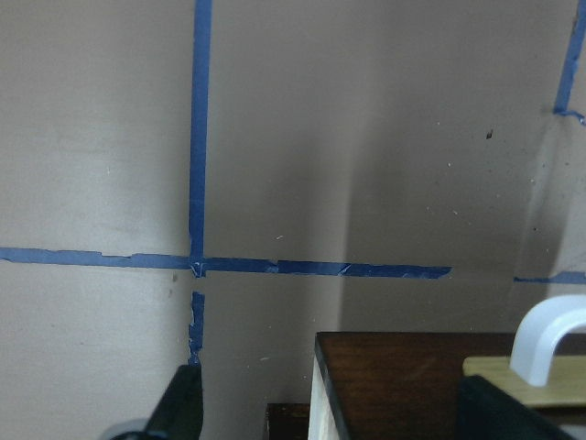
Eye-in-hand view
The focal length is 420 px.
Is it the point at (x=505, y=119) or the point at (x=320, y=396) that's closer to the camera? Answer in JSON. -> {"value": "point at (x=320, y=396)"}
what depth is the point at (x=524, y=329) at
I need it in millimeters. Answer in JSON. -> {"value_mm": 168}
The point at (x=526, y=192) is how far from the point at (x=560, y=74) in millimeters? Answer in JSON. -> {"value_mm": 83}
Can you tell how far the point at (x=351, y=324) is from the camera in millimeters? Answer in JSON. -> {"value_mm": 319}
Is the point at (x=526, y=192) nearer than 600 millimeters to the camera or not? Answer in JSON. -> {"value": true}
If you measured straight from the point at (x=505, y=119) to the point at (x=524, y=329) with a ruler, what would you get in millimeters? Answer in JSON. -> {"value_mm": 175}
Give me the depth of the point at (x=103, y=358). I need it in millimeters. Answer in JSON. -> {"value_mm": 304}
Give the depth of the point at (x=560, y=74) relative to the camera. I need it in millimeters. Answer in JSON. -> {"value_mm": 288}
